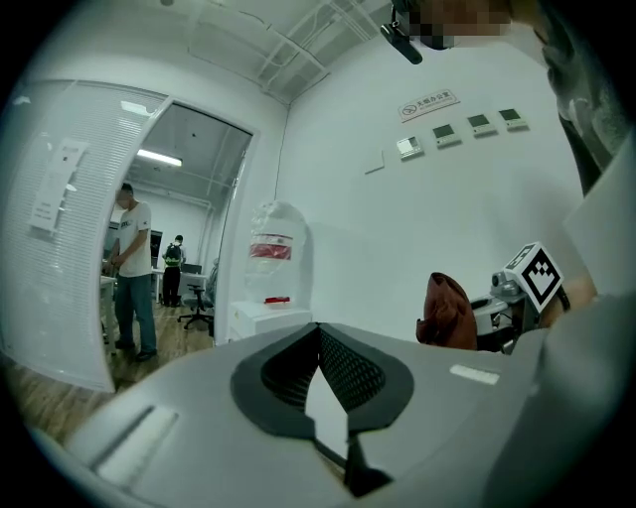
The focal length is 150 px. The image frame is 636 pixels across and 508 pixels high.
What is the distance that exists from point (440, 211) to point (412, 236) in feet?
0.378

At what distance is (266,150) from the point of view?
4.182 feet

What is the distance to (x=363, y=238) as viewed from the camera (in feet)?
1.846

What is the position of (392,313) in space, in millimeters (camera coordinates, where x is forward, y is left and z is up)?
(443, -239, -196)

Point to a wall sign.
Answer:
(429, 102)

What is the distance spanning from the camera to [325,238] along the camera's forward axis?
70.7 centimetres

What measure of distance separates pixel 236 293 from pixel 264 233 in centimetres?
72.3

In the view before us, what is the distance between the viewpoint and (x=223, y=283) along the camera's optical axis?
3.351ft

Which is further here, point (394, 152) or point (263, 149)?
point (263, 149)

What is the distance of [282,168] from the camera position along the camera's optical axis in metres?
1.193

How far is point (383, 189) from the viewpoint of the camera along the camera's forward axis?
20.56 inches

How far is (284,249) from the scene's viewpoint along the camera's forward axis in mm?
616

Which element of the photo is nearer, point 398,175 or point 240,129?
point 398,175

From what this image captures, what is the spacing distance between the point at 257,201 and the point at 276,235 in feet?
2.557

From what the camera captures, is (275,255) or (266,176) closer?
(275,255)

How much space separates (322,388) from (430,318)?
0.695 meters

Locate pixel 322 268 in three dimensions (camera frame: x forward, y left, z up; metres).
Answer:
(0.690, -0.018, -0.071)

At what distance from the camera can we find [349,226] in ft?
2.030
